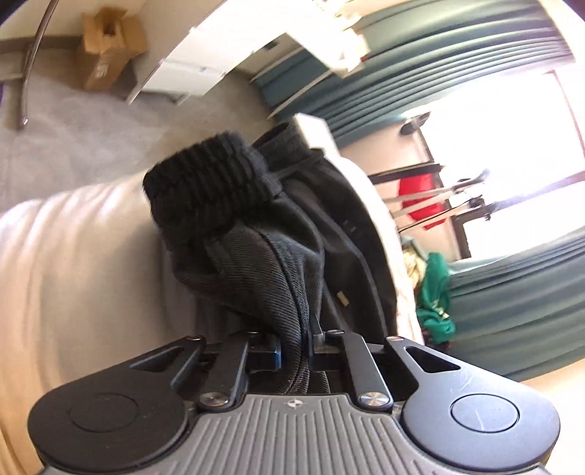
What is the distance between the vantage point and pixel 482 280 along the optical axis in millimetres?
1630

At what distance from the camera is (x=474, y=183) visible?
1.122 metres

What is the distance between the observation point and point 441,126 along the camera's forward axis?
1.661m

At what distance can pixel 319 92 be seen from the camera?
169.4 centimetres

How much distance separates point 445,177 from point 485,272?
2.496ft

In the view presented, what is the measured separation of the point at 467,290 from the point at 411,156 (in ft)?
3.448

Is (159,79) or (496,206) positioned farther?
(496,206)

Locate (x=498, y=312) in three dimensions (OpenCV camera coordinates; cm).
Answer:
(156.1, 44.4, 164.6)

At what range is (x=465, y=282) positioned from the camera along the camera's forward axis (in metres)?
1.698

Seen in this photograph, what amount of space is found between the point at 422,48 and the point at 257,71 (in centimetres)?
121.9

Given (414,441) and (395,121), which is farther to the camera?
(395,121)

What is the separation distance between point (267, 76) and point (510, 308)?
2.565 metres

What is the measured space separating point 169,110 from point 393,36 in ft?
5.004

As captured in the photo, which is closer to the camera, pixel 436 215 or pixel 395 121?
pixel 436 215

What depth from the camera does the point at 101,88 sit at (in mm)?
753

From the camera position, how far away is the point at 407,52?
135.9cm

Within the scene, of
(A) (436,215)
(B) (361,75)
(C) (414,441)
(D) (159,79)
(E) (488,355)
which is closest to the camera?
(C) (414,441)

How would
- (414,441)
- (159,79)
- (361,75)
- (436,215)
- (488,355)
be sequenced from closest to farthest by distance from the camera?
(414,441), (159,79), (436,215), (361,75), (488,355)

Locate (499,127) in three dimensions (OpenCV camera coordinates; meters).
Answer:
(1.525, -0.954, 1.449)

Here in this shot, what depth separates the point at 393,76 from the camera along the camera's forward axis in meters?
1.481

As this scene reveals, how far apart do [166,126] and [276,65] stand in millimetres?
1114

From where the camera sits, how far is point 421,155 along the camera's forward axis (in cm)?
167.0

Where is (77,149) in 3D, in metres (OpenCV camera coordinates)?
(-0.760, -0.369, 0.674)
